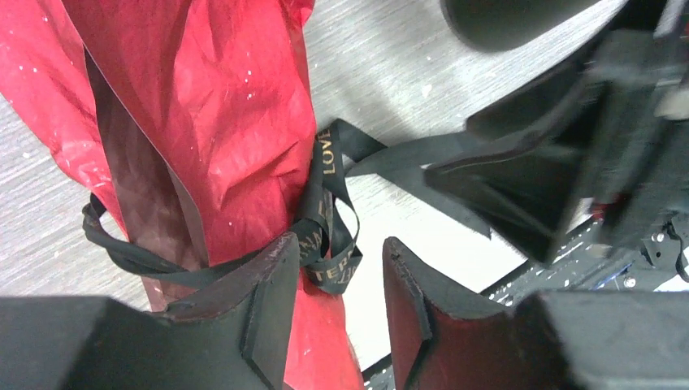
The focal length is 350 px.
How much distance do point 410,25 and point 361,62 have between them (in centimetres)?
5.4

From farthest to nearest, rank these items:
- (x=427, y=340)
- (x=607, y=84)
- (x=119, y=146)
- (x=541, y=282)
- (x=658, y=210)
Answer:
1. (x=541, y=282)
2. (x=119, y=146)
3. (x=658, y=210)
4. (x=607, y=84)
5. (x=427, y=340)

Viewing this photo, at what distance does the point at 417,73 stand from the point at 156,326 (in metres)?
0.298

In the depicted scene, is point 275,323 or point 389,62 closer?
point 275,323

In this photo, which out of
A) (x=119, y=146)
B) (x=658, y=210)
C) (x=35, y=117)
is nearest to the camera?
(x=658, y=210)

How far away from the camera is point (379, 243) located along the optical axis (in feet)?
1.008

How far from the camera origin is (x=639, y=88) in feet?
0.296

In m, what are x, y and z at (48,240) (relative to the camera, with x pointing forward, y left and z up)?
(0.251, 0.214, -0.032)

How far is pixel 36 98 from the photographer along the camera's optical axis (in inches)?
8.23

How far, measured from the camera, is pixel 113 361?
1.44 inches

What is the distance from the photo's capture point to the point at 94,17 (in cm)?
10.3

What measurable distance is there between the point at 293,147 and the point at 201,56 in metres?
0.065

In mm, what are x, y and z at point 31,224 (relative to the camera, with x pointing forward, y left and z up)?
(248, 224, -20)

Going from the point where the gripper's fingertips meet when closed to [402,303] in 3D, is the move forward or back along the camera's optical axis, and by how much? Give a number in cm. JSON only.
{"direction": "back", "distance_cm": 5.6}

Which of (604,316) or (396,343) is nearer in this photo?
(604,316)

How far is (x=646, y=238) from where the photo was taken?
132 millimetres

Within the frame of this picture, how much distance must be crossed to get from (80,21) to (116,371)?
0.339 feet

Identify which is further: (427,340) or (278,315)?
(278,315)

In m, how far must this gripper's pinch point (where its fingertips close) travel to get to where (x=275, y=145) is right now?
0.066

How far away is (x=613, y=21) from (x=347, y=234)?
0.164 m

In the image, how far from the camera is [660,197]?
0.384ft

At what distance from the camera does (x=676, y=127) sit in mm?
97

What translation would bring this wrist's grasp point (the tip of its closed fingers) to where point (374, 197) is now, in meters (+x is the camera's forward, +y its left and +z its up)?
(0.153, -0.028, 0.017)

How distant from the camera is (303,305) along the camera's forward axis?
7.77 inches

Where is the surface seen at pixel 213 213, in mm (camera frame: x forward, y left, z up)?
(165, 62, -8)

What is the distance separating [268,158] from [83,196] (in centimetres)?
16.7

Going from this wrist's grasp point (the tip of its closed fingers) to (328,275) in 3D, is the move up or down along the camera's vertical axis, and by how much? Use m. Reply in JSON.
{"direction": "down", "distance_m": 0.029}
